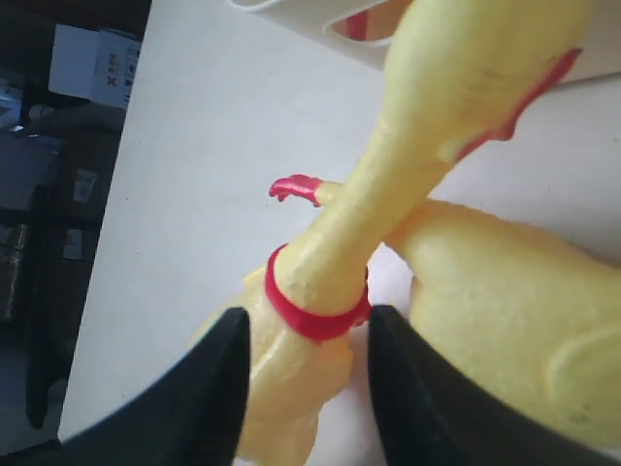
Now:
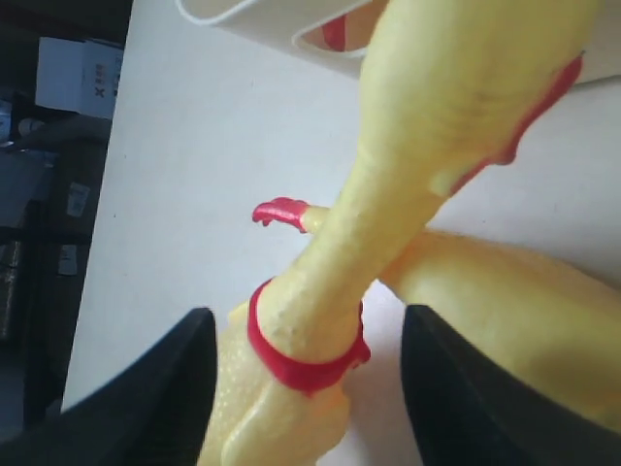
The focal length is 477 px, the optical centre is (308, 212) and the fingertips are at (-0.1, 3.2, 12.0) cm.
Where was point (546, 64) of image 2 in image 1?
[545, 51]
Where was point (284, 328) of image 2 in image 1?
[299, 282]
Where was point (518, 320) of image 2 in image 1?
[507, 274]
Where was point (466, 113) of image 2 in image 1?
[474, 89]
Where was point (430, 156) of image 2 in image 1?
[441, 126]
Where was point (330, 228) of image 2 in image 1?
[346, 192]
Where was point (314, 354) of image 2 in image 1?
[324, 308]
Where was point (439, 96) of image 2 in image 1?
[452, 73]
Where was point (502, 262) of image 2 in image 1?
[496, 226]
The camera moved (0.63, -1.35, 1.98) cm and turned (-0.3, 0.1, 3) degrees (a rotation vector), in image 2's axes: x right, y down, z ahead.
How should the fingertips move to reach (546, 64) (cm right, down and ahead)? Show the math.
Match in image 1: (545, 51)
Lens distortion: small
Without the rotation = (545, 51) rotated by (0.3, -0.1, -3) degrees = (536, 36)
Disparity in y = 36 - 64 = -28 px
Pixels from centre = 36 - 212 = -176 px
Depth = (focal length · move down - pixels from centre · move ahead) / disparity = (477 · (-1.35) - (-176) · 1.98) / (-28) = (-643.95 - (-348.48)) / (-28) = -295.47 / (-28) = 10.6 cm
Right of the camera = (x - centre x) · depth / focal length = (546 - 308) · 10.6 / 477 = 5.3 cm
Down from the camera = (y - centre y) · depth / focal length = (64 - 212) · 10.6 / 477 = -3.3 cm
From the fingertips = (right, down, depth) - fingertips = (5.3, -3.3, 10.6) - (-0.1, 3.2, 12.0) = (5.4, -6.5, -1.4) cm
If I closed now, would that point be between the fingertips? no
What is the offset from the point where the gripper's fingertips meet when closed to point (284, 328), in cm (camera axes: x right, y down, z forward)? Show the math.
Match in image 1: (299, 282)
Lens distortion: small
Without the rotation = (299, 282) rotated by (0.3, -0.1, -3) degrees = (302, 280)
Disparity in y = 280 - 328 = -48 px
Pixels from centre = 280 - 212 = 68 px
Depth = (focal length · move down - pixels from centre · move ahead) / disparity = (477 · (-1.35) - 68 · 1.98) / (-48) = (-643.95 - 134.64) / (-48) = -778.59 / (-48) = 16.2 cm
Right of the camera = (x - centre x) · depth / focal length = (284 - 308) · 16.2 / 477 = -0.8 cm
Down from the camera = (y - centre y) · depth / focal length = (328 - 212) · 16.2 / 477 = 3.9 cm
From the fingertips = (right, down, depth) - fingertips = (-0.8, 3.9, 16.2) - (-0.1, 3.2, 12.0) = (-0.7, 0.7, 4.2) cm
If I closed now, would that point be between the fingertips? no
